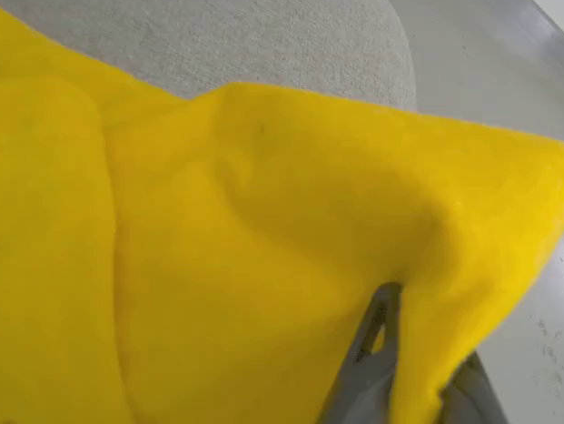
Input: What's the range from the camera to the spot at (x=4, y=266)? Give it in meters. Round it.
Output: ~0.13 meters.
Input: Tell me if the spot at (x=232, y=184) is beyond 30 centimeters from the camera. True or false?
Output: False.
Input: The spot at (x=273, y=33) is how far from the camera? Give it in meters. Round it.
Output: ~0.27 meters.
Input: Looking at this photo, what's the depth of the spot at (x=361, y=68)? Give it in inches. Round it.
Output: ~12 inches.
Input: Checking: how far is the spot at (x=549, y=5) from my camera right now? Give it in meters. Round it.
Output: ~0.93 meters.
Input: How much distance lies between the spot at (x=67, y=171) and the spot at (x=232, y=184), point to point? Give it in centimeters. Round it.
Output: ~4 centimeters.
